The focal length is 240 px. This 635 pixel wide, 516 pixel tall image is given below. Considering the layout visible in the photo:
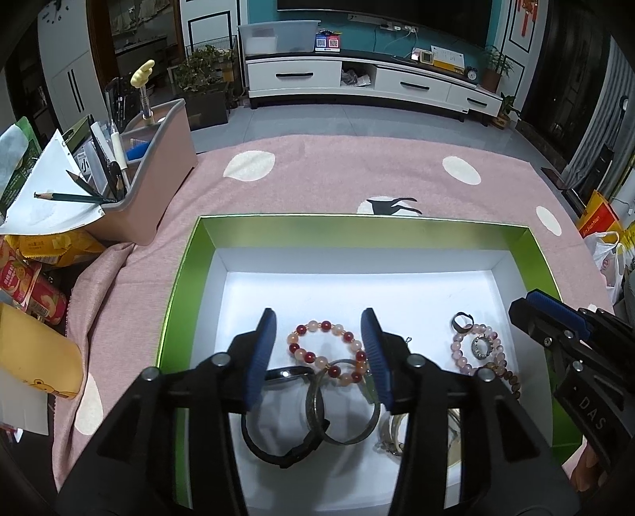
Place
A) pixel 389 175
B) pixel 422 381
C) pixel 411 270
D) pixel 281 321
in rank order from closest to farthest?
pixel 422 381
pixel 281 321
pixel 411 270
pixel 389 175

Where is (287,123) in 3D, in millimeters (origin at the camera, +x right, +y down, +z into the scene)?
(-181, -761, 1306)

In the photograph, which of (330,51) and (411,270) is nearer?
(411,270)

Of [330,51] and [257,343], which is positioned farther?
[330,51]

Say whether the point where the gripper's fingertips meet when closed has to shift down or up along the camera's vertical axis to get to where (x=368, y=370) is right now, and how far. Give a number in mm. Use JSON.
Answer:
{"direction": "down", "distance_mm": 47}

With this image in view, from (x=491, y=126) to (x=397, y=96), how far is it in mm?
1139

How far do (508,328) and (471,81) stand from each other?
6.966 ft

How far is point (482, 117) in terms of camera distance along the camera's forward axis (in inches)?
62.19

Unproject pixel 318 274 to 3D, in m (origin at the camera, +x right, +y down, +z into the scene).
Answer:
(0.001, 0.020, 0.211)

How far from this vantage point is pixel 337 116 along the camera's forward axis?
1390 mm

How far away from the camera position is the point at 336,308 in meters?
0.20

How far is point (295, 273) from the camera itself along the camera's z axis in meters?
0.21

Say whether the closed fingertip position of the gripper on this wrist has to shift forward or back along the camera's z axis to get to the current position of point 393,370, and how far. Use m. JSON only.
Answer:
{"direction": "back", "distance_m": 0.057}

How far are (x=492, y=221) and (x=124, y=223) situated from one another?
442 mm

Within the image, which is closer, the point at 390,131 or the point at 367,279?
the point at 367,279

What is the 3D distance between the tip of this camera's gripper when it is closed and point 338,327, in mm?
58

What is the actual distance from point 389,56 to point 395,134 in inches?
28.50

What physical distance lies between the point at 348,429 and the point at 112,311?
0.792 feet

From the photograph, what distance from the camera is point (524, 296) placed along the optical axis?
163 millimetres

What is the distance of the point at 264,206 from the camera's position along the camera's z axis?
0.864 feet

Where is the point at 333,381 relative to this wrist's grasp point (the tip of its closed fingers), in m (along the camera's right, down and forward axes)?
(0.012, 0.060, 0.029)

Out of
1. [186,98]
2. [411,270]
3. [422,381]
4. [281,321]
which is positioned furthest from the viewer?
[186,98]

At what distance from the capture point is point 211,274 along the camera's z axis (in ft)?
0.56

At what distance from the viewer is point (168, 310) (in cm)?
11.3

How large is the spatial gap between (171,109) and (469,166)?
0.45 m

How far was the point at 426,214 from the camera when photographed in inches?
10.48

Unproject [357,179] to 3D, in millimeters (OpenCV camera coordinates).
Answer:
(51, -91, 296)
